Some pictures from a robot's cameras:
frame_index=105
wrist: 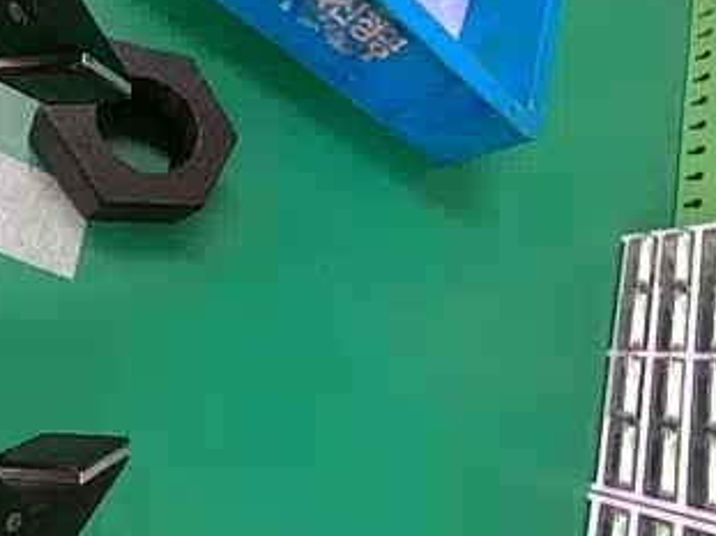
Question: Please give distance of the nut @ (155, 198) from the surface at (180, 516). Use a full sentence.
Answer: Taking depth into account, the nut @ (155, 198) and the surface at (180, 516) are 7.4 inches apart.

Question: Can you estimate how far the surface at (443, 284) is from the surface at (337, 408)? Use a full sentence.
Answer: The surface at (443, 284) lies at a distance from the surface at (337, 408) of about 5.9 inches.

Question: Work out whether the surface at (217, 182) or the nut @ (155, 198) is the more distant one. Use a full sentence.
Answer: In terms of distance to the camera, between the surface at (217, 182) and the nut @ (155, 198) the larger belongs to the surface at (217, 182).

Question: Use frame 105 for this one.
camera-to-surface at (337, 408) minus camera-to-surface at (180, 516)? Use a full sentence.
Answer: Relative to the surface at (180, 516), the surface at (337, 408) is further back by 2.9 inches.

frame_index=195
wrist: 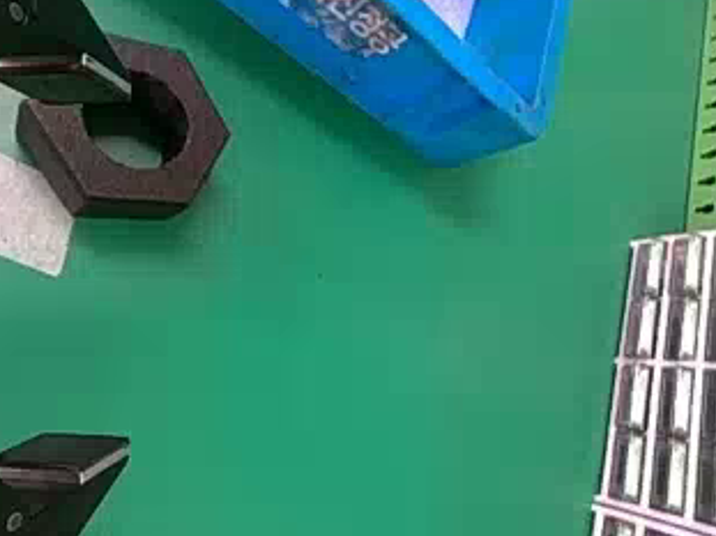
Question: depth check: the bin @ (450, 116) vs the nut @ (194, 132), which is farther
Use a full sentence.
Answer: Of the pair the bin @ (450, 116) and the nut @ (194, 132), the one farther out is the bin.

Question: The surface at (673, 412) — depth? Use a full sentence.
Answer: The scene depth at the surface at (673, 412) is 20.4 inches.

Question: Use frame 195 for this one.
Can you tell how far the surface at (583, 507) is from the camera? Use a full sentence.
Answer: The depth of the surface at (583, 507) is 21.1 inches.

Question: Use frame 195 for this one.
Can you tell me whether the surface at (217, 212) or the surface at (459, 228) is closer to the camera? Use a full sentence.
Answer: Between the surface at (217, 212) and the surface at (459, 228), the one that comes first in depth is the surface at (217, 212).

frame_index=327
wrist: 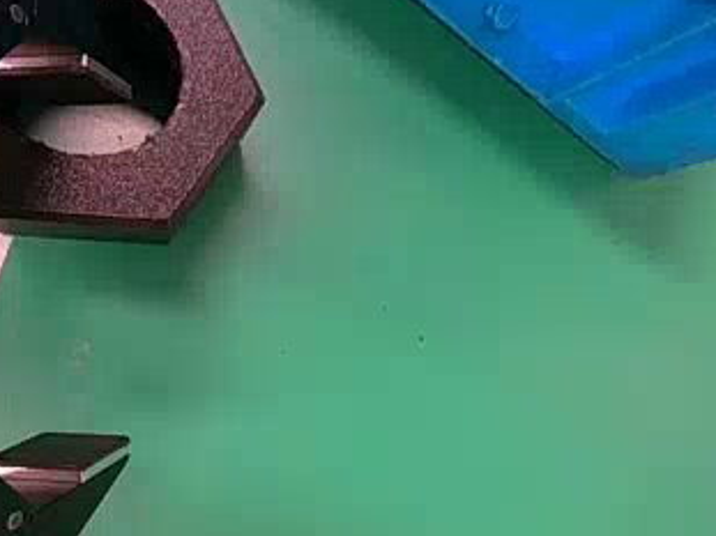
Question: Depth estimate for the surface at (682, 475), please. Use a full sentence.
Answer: From the viewpoint of this photo, the surface at (682, 475) is 11.2 inches away.

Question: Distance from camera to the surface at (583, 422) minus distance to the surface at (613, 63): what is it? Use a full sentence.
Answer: Seen from the camera, the surface at (583, 422) lies further off than the surface at (613, 63) by about 1.8 inches.

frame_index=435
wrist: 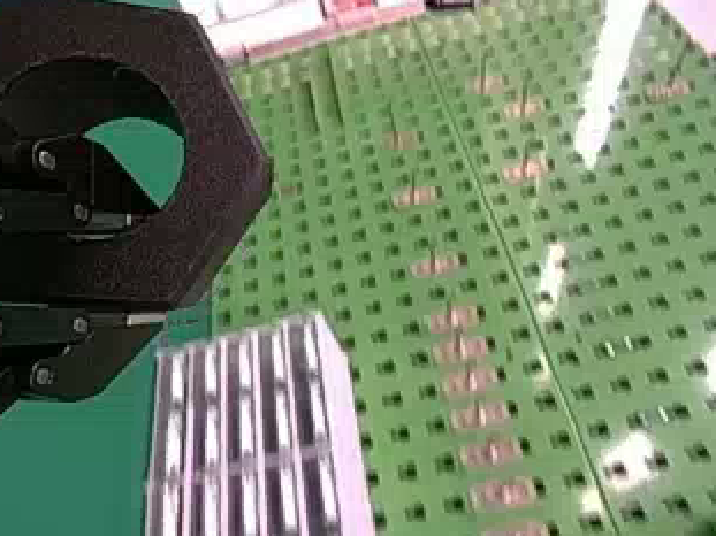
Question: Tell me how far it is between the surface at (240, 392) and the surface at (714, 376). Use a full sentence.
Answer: The real-world distance between the surface at (240, 392) and the surface at (714, 376) is approximately 23.4 inches.

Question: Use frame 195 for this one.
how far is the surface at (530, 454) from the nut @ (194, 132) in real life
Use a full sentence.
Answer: The actual distance between the nut @ (194, 132) and the surface at (530, 454) is close to 17.0 inches.

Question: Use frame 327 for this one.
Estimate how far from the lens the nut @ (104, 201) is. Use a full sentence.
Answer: The nut @ (104, 201) sits 5.1 inches from the camera.

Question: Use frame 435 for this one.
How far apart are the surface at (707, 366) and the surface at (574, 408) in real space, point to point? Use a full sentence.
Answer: In the real scene, the surface at (707, 366) and the surface at (574, 408) are separated by 7.1 inches, point to point.

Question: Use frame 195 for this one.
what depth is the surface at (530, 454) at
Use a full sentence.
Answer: The depth of the surface at (530, 454) is 19.4 inches.

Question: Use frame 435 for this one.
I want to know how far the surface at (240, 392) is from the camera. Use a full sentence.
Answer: In camera coordinates, the surface at (240, 392) has a depth of 22.7 inches.

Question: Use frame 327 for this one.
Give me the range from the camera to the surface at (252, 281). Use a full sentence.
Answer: The surface at (252, 281) appears at a camera distance of 7.7 inches.

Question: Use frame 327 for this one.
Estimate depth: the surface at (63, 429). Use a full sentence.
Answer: The surface at (63, 429) sits 6.6 inches from the camera.

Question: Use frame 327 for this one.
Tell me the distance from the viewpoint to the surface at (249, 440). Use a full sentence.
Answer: Along the camera's viewing axis, the surface at (249, 440) is 7.6 inches out.

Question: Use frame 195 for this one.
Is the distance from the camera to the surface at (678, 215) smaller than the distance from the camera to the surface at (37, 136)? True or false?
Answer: false

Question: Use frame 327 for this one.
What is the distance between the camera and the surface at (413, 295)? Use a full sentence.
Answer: The z-distance from the camera to the surface at (413, 295) is 8.8 inches.

